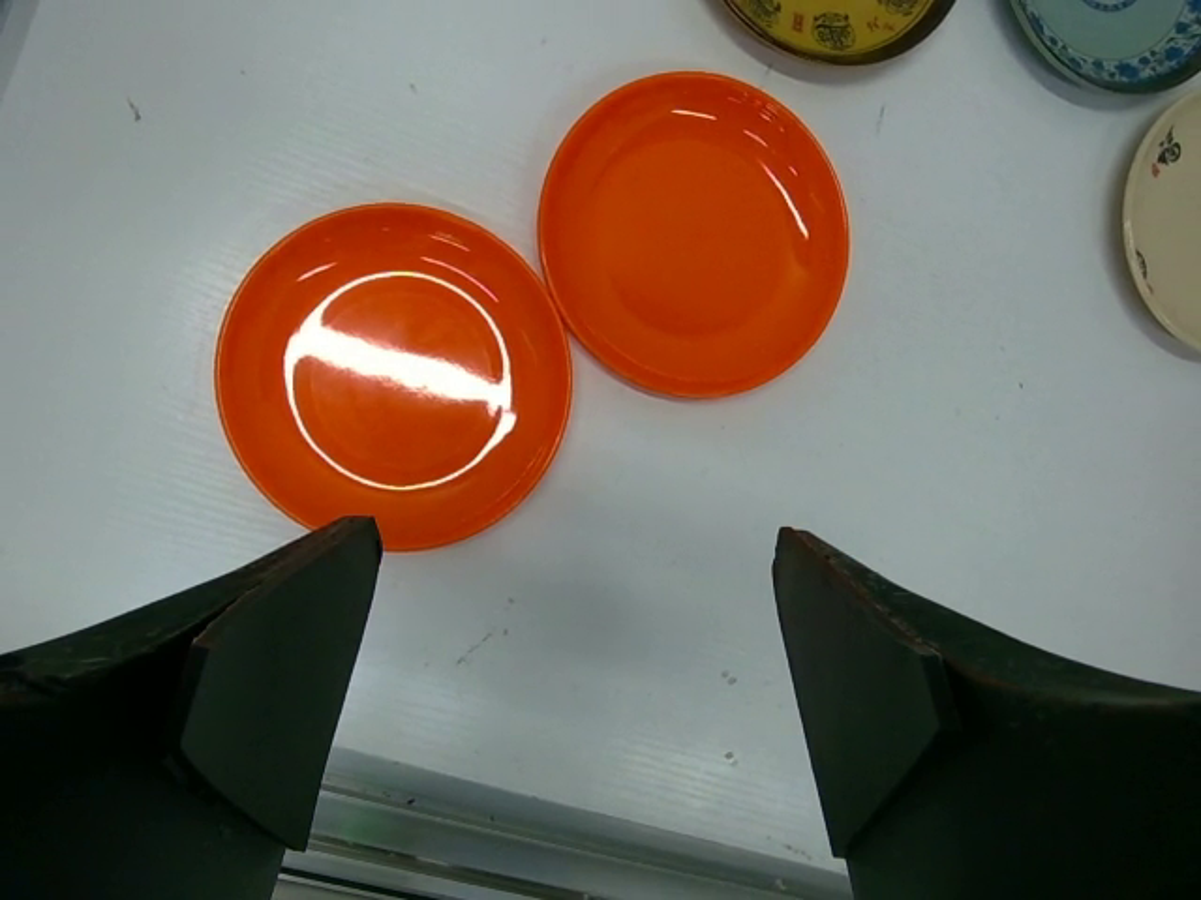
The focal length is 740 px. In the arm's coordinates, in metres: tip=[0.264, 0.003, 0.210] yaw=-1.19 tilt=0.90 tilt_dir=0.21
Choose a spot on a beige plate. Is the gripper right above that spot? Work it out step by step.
Beige plate: at (1160, 210)
Where the gripper would land: (503, 492)
Offset right in the picture ≈ 0.359 m
Offset up in the picture ≈ 0.155 m
Picture right, in the arm's axes = (cos(yaw), sin(yaw)) = (cos(-1.19), sin(-1.19)) = (0.372, -0.928)
Picture up, in the arm's axes = (-sin(yaw), cos(yaw)) = (0.928, 0.372)
Move = offset right × picture right + offset up × picture up = 0.359 × (0.372, -0.928) + 0.155 × (0.928, 0.372) = (0.277, -0.275) m
New position = tip + move = (0.264, 0.003) + (0.277, -0.275) = (0.541, -0.272) m
Distance to move = √(0.277² + (-0.275)²) = 0.390 m
Lined up (within 0.02 m)? 0.390 ≥ 0.02, so no
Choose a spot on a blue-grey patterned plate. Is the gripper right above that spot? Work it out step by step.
Blue-grey patterned plate: at (1115, 45)
Where the gripper would land: (503, 492)
Offset right in the picture ≈ 0.326 m
Offset up in the picture ≈ 0.240 m
Picture right, in the arm's axes = (cos(yaw), sin(yaw)) = (cos(-1.19), sin(-1.19)) = (0.372, -0.928)
Picture up, in the arm's axes = (-sin(yaw), cos(yaw)) = (0.928, 0.372)
Move = offset right × picture right + offset up × picture up = 0.326 × (0.372, -0.928) + 0.240 × (0.928, 0.372) = (0.344, -0.213) m
New position = tip + move = (0.264, 0.003) + (0.344, -0.213) = (0.608, -0.210) m
Distance to move = √(0.344² + (-0.213)²) = 0.405 m
Lined up (within 0.02 m)? 0.405 ≥ 0.02, so no
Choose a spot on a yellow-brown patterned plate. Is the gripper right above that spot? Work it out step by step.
Yellow-brown patterned plate: at (845, 32)
Where the gripper would land: (503, 492)
Offset right in the picture ≈ 0.167 m
Offset up in the picture ≈ 0.228 m
Picture right, in the arm's axes = (cos(yaw), sin(yaw)) = (cos(-1.19), sin(-1.19)) = (0.372, -0.928)
Picture up, in the arm's axes = (-sin(yaw), cos(yaw)) = (0.928, 0.372)
Move = offset right × picture right + offset up × picture up = 0.167 × (0.372, -0.928) + 0.228 × (0.928, 0.372) = (0.274, -0.070) m
New position = tip + move = (0.264, 0.003) + (0.274, -0.070) = (0.538, -0.067) m
Distance to move = √(0.274² + (-0.070)²) = 0.283 m
Lined up (within 0.02 m)? 0.283 ≥ 0.02, so no
